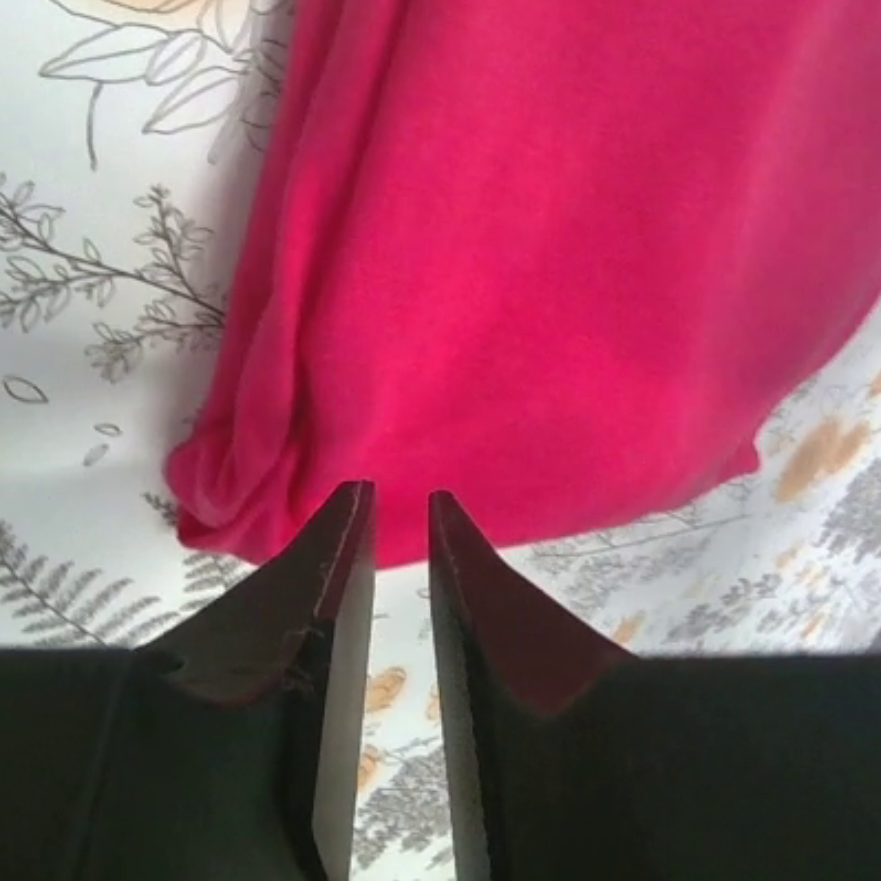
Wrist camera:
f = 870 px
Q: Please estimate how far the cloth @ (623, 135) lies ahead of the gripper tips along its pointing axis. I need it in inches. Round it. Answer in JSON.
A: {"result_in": 2}
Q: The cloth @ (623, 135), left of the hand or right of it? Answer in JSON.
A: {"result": "right"}
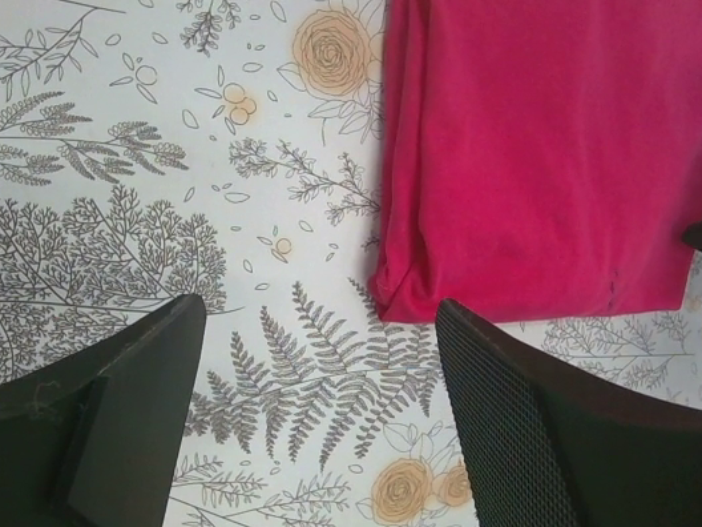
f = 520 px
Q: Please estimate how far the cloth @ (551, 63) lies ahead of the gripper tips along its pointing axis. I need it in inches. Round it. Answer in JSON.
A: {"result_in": 6}
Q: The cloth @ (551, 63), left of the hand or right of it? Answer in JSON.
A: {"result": "right"}
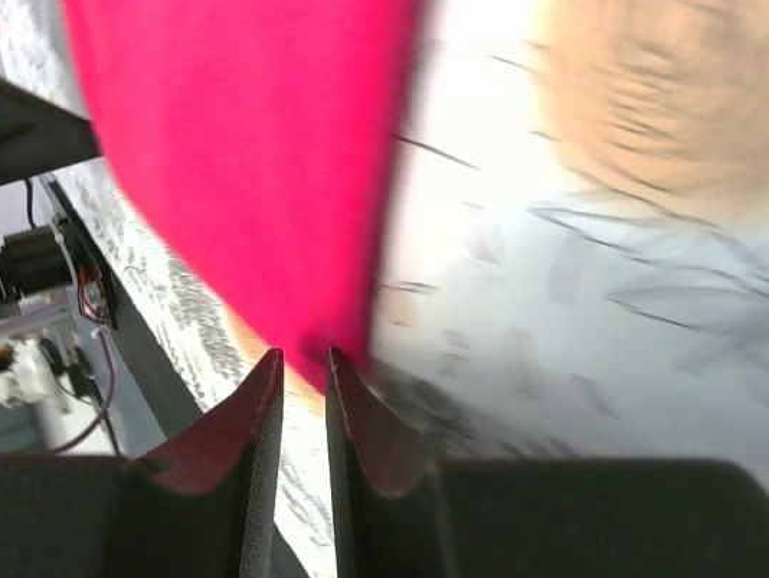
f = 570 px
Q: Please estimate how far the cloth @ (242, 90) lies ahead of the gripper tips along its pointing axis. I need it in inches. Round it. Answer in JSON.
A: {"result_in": 2}
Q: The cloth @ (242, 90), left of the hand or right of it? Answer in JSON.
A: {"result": "left"}
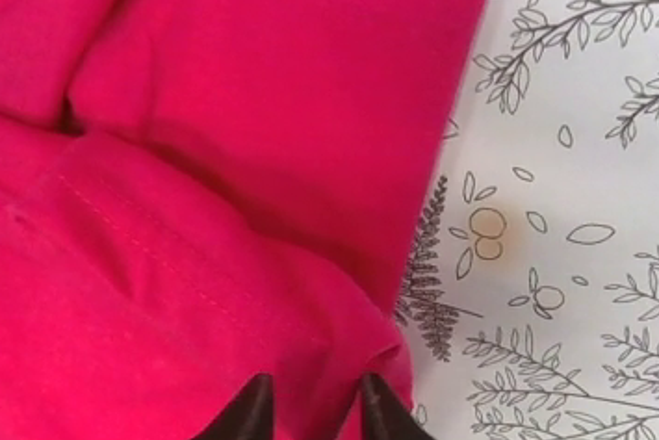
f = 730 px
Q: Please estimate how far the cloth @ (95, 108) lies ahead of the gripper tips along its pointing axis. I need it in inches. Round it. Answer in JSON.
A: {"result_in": 3}
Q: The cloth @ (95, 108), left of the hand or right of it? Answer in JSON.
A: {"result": "left"}
